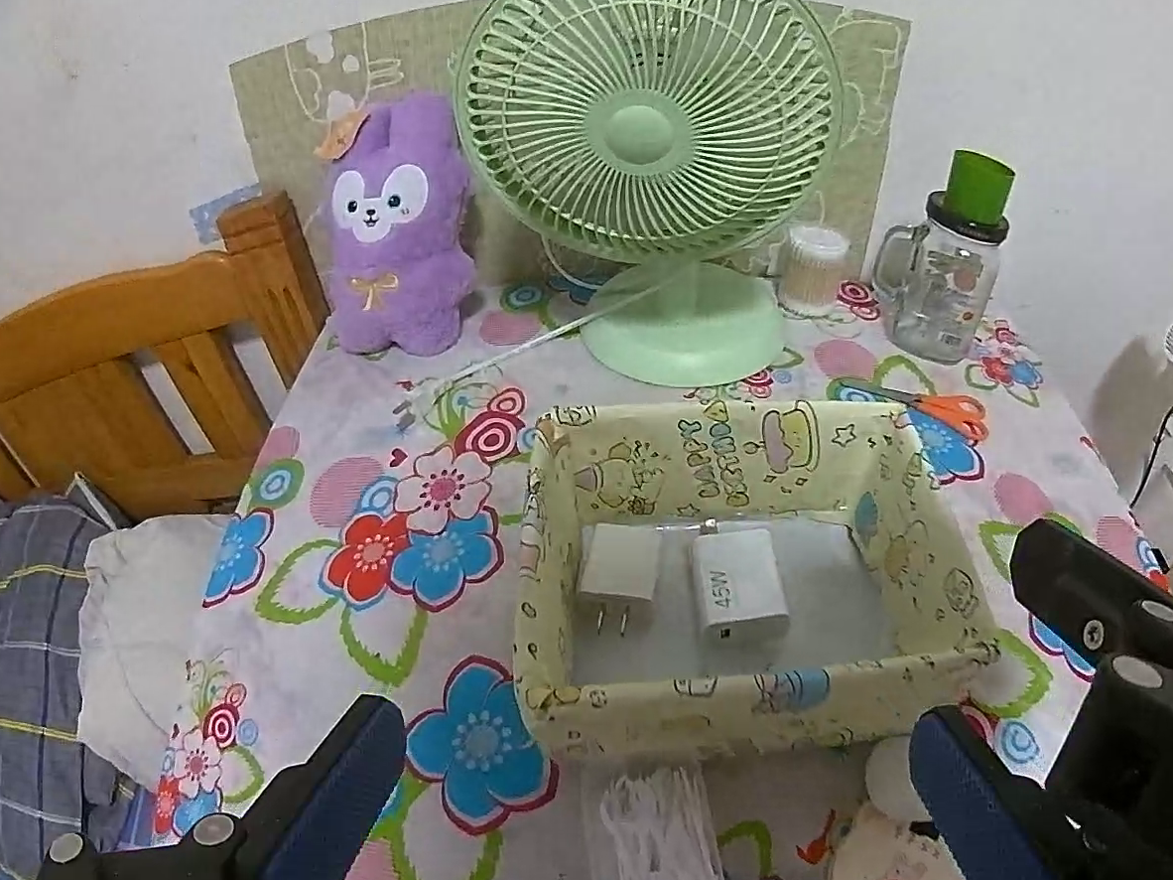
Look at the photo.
The true width of the white charger plug at (x=742, y=605) is 45 millimetres.
Comparing how far the purple plush toy at (x=400, y=188) and the box at (x=687, y=462) are from the camera, the farther is the purple plush toy.
The estimated depth of the white charger plug at (x=742, y=605) from the camera is 305 millimetres.
